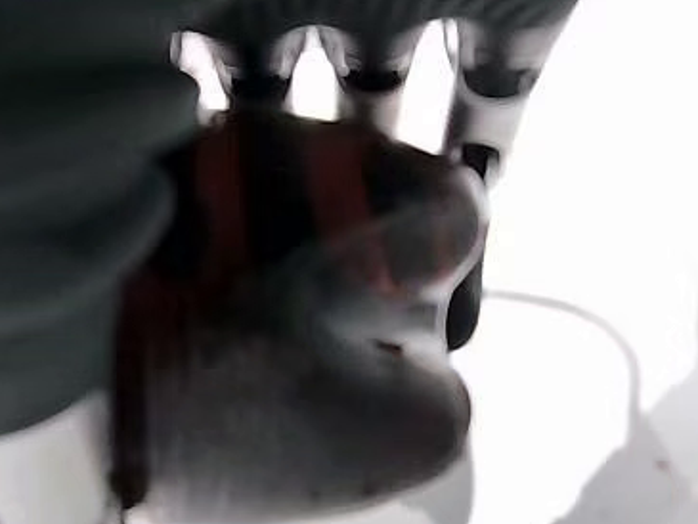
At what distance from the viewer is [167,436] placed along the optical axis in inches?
3.21

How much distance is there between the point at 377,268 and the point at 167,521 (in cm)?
5.1

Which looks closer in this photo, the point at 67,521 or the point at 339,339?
the point at 67,521

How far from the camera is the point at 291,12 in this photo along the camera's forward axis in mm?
82

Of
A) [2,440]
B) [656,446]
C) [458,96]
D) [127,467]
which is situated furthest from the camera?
[656,446]

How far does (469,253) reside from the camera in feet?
0.362

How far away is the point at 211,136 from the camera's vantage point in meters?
0.096

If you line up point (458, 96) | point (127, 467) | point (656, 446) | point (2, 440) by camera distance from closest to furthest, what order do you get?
1. point (2, 440)
2. point (127, 467)
3. point (458, 96)
4. point (656, 446)

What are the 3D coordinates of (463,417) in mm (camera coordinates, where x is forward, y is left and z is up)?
(107, -20, -28)

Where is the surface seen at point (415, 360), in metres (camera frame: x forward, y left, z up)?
(0.104, -0.011, -0.017)

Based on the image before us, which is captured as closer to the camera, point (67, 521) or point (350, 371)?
point (67, 521)

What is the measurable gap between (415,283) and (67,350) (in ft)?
0.194

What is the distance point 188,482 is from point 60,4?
0.206 ft

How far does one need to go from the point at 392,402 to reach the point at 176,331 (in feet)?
0.120

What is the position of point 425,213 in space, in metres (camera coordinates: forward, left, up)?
(0.102, -0.012, 0.007)

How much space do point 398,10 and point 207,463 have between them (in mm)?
66

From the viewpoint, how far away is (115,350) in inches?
3.16

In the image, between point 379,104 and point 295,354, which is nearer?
point 295,354

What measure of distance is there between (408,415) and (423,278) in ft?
0.075

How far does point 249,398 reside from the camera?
3.38 inches

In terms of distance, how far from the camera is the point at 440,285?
0.107 m

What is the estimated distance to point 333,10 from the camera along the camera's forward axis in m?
0.083

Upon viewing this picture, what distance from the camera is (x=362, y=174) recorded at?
0.099 metres
